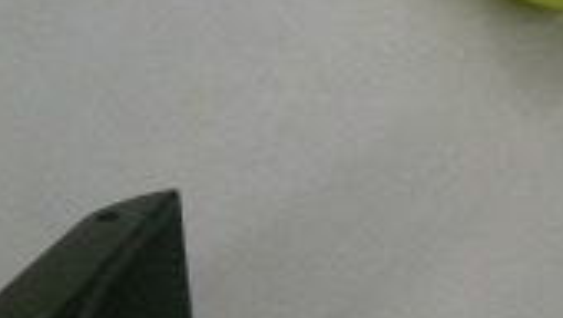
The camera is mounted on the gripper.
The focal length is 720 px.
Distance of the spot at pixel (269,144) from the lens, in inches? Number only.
7
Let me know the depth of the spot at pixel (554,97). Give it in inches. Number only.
8
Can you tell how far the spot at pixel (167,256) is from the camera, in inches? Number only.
4
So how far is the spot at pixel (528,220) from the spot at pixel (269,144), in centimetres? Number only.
7
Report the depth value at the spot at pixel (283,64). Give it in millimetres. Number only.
197
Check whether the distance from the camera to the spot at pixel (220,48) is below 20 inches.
yep
